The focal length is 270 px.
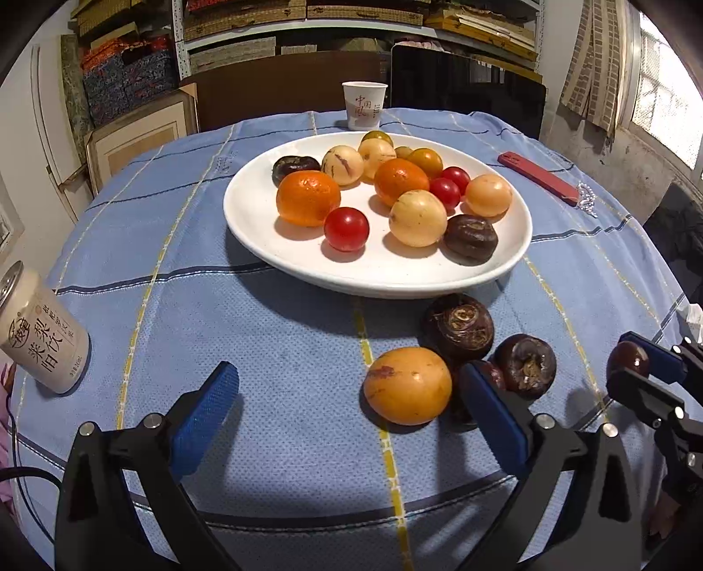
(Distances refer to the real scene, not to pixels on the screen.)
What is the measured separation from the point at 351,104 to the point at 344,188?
0.739 feet

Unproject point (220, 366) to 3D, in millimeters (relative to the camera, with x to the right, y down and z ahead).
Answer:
(-55, 33, 104)

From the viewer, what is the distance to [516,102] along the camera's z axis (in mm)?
1002

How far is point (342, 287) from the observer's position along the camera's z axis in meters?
0.13

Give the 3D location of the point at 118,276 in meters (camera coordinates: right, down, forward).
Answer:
(-0.210, -0.012, 0.182)

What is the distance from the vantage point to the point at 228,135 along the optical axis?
1.335ft

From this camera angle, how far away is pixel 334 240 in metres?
0.17

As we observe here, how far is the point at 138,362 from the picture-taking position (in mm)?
135

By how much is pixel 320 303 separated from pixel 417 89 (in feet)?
10.46

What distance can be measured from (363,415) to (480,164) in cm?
26.8

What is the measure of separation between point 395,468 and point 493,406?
58 mm

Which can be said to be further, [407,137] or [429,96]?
[429,96]

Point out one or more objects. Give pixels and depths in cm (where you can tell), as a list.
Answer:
- orange fruit (408,386): 10.8 cm
- drink can (41,346)
- white plate (378,280)
- paper cup (364,105): 35.2 cm
- red phone (542,177): 31.2 cm

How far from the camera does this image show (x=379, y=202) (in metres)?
0.23

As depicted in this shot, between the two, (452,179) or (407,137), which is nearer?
(452,179)

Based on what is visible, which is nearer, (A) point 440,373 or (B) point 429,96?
(A) point 440,373

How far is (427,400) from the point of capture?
106 mm

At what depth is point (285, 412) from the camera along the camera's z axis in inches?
4.90
